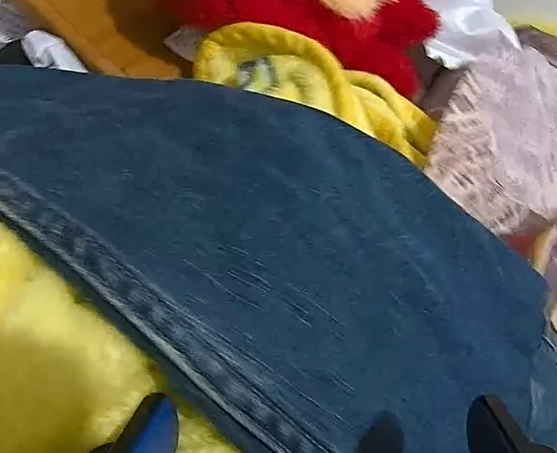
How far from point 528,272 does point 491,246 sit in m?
0.04

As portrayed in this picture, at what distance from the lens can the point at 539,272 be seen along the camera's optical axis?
259mm

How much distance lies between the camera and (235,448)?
11.2cm

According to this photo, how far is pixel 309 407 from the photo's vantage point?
11.8 cm

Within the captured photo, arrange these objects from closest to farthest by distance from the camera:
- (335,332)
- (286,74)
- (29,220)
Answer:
(29,220) → (335,332) → (286,74)

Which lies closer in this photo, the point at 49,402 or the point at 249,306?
the point at 49,402

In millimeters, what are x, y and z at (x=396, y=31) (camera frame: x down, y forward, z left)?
(-179, 369, -101)

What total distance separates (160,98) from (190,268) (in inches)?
3.65

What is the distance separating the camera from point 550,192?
14.99 inches

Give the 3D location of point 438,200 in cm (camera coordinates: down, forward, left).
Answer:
(-1.4, 21.4, -7.9)

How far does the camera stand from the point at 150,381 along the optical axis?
4.26 inches

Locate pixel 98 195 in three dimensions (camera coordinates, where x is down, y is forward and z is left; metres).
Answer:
(-0.010, 0.128, 0.054)

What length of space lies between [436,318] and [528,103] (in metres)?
0.34

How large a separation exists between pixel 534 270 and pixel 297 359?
0.633ft

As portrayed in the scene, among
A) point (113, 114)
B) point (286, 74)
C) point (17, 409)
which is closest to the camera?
point (17, 409)

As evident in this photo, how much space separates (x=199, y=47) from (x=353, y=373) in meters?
0.23

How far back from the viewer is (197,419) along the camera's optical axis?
112 mm

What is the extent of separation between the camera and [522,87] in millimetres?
413

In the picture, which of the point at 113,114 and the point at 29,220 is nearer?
the point at 29,220

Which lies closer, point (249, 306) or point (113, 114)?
point (249, 306)

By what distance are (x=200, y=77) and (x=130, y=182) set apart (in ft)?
0.53

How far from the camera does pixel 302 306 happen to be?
0.14m

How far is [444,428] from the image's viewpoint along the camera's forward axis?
0.15m
